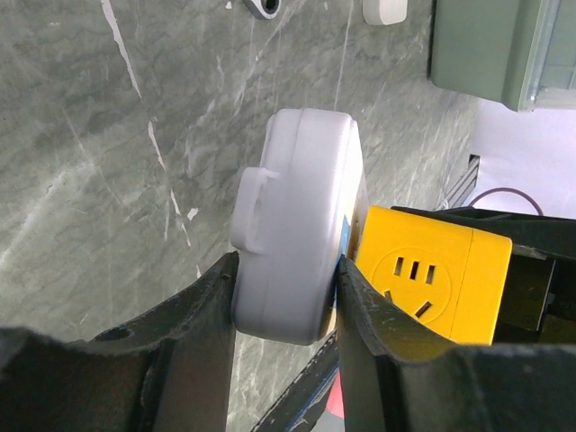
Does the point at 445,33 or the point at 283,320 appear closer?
the point at 283,320

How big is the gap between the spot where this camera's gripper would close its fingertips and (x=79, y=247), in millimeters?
113

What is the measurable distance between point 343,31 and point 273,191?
233 mm

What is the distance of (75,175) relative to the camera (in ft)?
0.601

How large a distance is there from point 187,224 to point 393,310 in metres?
0.176

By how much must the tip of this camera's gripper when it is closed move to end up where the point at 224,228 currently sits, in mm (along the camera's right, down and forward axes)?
(-44, -10, 120)

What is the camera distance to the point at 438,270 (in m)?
0.153

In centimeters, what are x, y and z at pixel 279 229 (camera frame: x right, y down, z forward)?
(-0.3, 0.4, 12.3)

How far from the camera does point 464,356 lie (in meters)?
0.033

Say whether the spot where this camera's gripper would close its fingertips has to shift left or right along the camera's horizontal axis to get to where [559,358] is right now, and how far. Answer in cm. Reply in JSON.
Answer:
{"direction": "right", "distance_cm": 2.3}

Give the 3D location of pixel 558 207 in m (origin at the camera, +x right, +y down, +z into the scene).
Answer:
(0.519, -0.016, 0.715)

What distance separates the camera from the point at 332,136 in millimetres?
126

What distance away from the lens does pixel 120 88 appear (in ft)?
0.614

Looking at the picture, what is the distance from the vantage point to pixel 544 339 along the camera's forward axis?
0.192m

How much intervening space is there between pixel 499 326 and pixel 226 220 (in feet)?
0.593

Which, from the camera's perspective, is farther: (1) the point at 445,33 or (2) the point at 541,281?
(1) the point at 445,33

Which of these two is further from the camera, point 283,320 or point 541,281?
point 541,281

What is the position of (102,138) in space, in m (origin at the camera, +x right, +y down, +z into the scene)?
(-0.088, -0.037, 0.188)

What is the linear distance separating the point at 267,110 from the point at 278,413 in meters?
0.320

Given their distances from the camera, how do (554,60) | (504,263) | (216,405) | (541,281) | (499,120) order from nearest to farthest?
(216,405), (504,263), (541,281), (554,60), (499,120)

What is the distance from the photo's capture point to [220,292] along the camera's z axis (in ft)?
0.349

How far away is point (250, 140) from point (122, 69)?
0.315 ft

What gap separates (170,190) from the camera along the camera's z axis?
22.6 cm

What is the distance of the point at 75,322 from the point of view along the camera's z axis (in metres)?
0.205

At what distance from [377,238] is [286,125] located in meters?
0.062

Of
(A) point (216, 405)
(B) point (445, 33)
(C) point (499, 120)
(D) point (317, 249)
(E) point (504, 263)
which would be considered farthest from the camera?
(C) point (499, 120)

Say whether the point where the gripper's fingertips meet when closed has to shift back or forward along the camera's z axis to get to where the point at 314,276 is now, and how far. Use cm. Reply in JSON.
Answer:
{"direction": "back", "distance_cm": 2.8}
